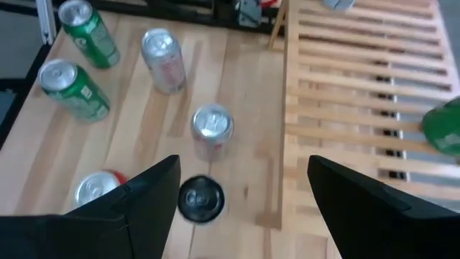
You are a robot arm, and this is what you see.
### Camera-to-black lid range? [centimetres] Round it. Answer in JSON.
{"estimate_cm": 26}

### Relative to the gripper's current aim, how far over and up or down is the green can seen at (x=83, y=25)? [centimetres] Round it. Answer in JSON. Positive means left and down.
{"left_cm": 25, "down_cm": -8}

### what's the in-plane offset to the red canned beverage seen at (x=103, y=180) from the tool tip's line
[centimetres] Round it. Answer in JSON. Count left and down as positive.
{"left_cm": 17, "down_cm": 11}

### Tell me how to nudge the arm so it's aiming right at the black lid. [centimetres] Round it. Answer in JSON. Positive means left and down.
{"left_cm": 4, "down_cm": 11}

